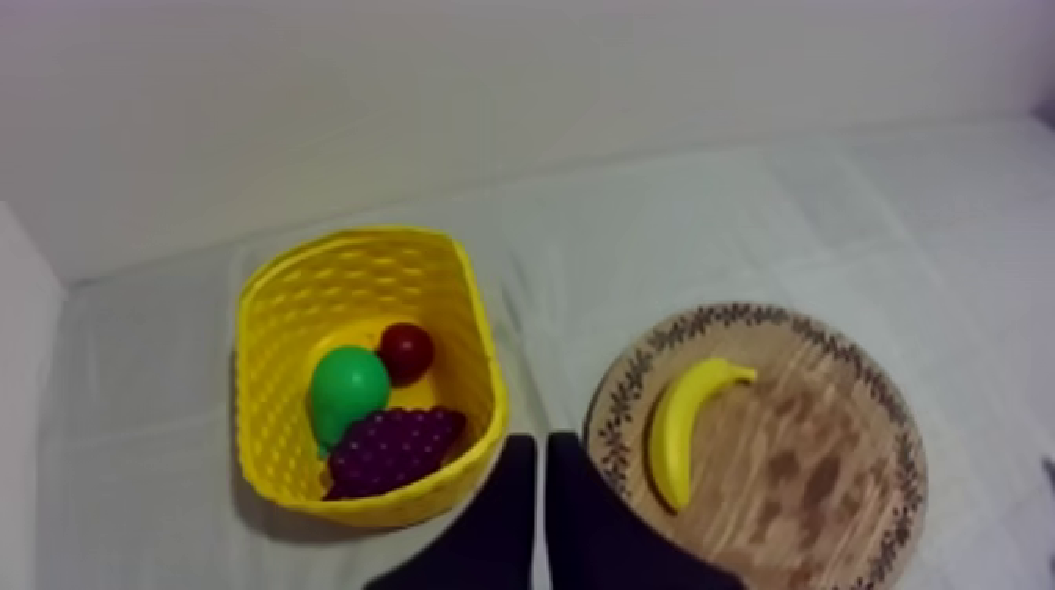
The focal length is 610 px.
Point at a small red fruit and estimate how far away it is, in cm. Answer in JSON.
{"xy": [407, 350], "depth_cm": 52.9}
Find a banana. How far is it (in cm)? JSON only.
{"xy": [686, 424], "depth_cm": 48.7}
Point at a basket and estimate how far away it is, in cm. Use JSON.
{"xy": [283, 338], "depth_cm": 49.6}
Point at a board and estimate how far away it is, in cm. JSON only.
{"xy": [785, 471], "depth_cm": 47.0}
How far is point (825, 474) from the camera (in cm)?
46.2
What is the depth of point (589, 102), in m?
0.669
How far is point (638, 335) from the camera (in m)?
0.569
